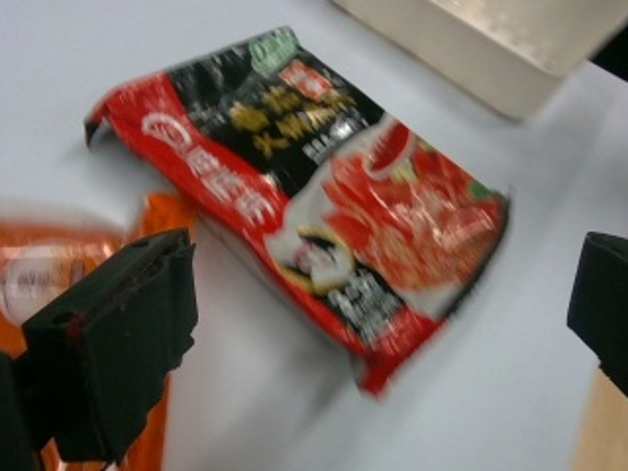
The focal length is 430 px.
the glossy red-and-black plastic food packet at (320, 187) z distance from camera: 22 cm
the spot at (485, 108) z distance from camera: 34 cm
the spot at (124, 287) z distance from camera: 7 cm
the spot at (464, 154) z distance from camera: 30 cm
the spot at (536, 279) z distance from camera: 25 cm
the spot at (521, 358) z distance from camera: 22 cm
